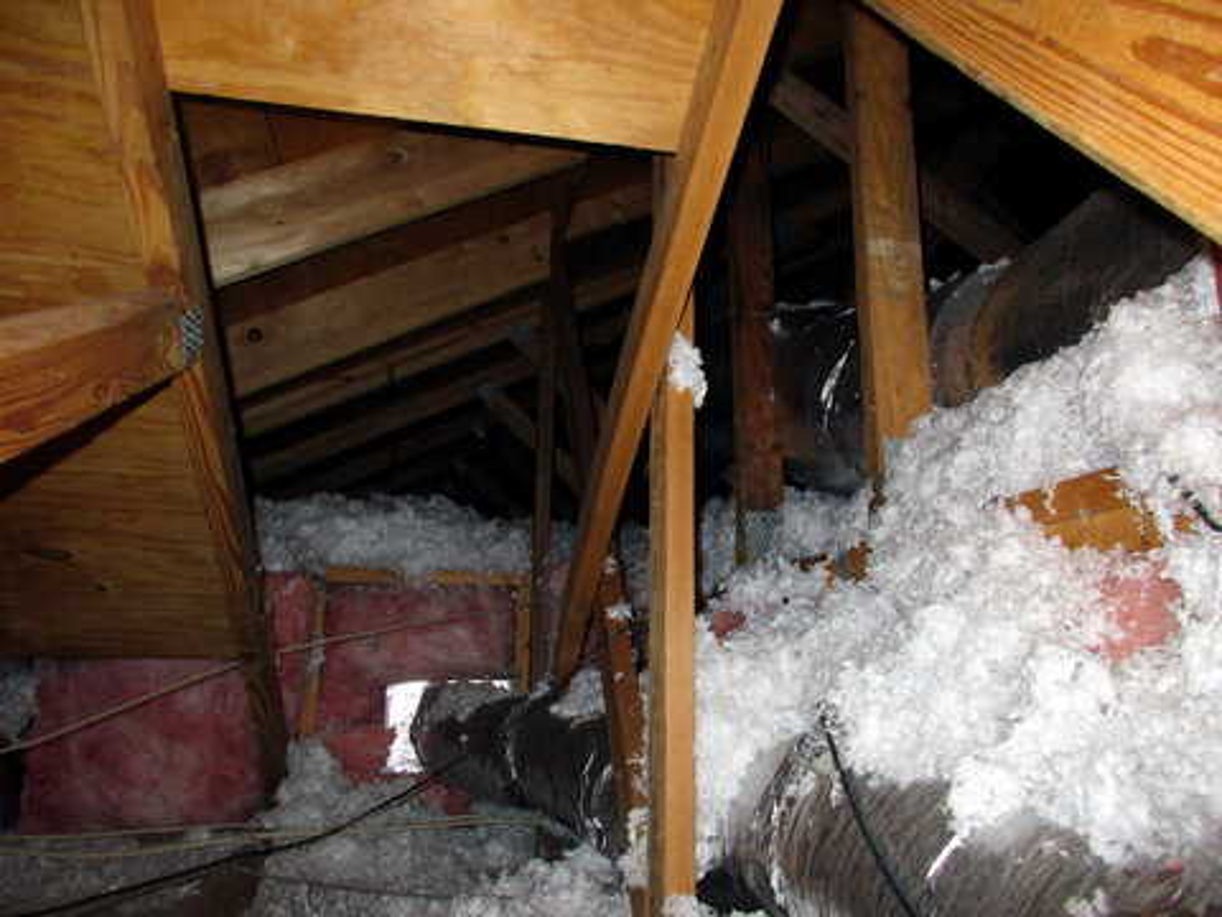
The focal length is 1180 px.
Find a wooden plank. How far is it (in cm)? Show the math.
Pixel: (752, 345)
Edges: (757, 120), (757, 559)
Apparent size = 559 - 120 = 439 px
Real size ≈ 105.0 cm
Depth = focal length × real size / apparent size = 1180 × 105.0 / 439 = 282.2 cm
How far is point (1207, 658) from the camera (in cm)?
148.1
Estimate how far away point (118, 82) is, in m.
1.829
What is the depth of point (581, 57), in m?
1.870
